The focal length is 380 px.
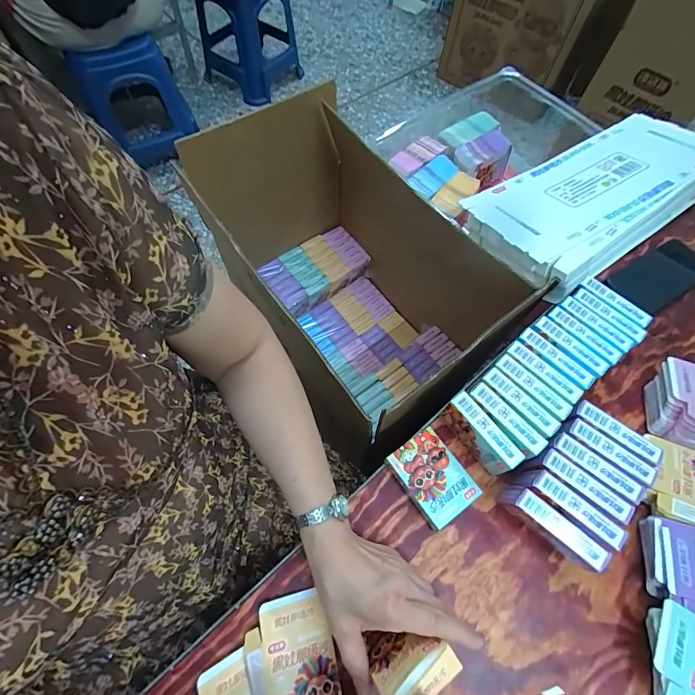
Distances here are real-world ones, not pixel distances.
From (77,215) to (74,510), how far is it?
6.17 inches

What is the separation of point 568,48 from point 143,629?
6.477 ft

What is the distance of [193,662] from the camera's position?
36.7cm

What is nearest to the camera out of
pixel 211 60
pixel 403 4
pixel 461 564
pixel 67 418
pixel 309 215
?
pixel 67 418

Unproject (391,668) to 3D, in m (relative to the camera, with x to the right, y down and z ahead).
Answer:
(0.036, 0.263, 0.313)

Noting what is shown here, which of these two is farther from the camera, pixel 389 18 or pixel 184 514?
pixel 389 18

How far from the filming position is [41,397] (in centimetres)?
18.7

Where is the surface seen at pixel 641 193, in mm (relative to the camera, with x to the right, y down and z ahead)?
(456, -240, 591)

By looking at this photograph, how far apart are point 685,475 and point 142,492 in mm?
553

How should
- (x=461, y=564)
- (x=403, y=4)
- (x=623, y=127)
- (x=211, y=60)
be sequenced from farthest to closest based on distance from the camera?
1. (x=403, y=4)
2. (x=211, y=60)
3. (x=623, y=127)
4. (x=461, y=564)

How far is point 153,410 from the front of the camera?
0.786ft

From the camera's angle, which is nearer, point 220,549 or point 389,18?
point 220,549

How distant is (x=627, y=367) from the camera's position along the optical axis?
514mm

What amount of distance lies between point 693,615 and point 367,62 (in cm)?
223.8

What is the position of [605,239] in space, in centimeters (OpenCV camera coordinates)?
(37.5, -15.7, 55.3)

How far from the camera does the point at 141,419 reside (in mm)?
234

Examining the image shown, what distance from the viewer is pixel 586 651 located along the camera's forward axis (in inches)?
15.04

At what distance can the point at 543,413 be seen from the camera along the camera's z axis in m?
0.418

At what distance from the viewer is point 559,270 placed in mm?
527

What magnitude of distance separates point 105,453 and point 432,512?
32.0 centimetres

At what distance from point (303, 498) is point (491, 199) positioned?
553 millimetres

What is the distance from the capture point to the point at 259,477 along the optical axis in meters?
0.459
